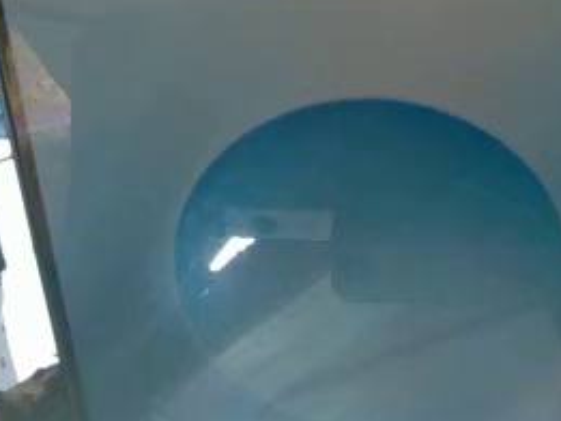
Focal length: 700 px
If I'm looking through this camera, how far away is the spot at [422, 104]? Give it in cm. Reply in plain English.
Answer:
From the viewpoint of this photo, the spot at [422, 104] is 6.8 centimeters away.
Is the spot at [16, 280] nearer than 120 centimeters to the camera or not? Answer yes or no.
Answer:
Yes
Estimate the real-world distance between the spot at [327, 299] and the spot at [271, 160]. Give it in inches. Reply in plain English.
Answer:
The spot at [271, 160] lies at a distance from the spot at [327, 299] of about 0.7 inches.
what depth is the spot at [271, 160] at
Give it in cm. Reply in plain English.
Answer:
In this image, the depth of the spot at [271, 160] is roughly 7.4 centimeters.
